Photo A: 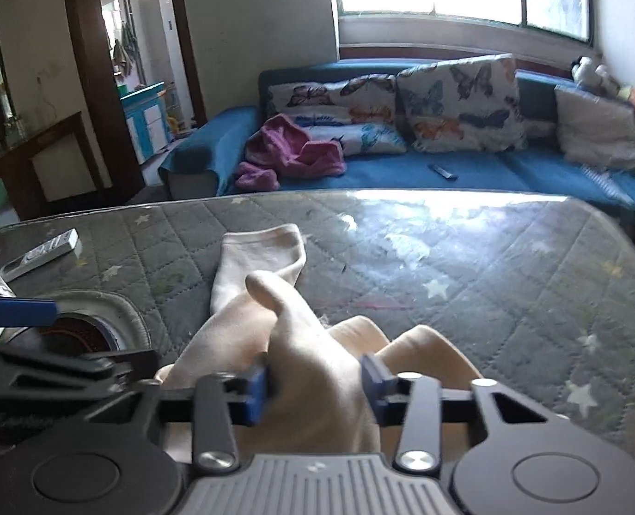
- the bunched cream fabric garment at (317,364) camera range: 0.13 meters
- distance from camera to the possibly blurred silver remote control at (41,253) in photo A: 0.37 meters
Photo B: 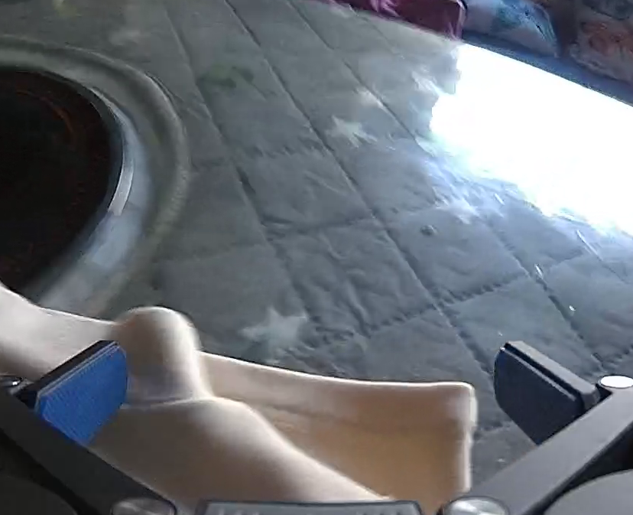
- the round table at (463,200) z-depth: 0.28 meters
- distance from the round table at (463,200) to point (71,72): 0.24 meters
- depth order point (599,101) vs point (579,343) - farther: point (599,101)
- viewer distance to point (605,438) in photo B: 0.08 meters
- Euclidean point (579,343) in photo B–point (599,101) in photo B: 0.28 meters
